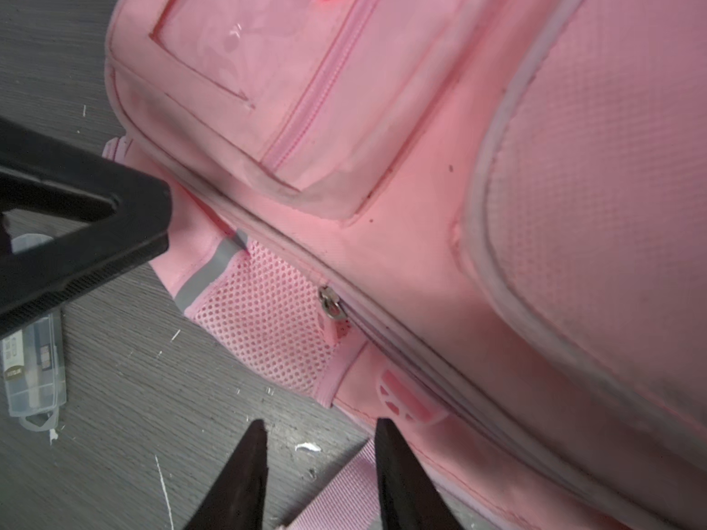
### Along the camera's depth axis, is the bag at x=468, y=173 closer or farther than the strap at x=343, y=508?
closer

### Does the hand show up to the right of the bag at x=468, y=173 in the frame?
no

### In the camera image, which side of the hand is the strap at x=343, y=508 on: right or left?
right

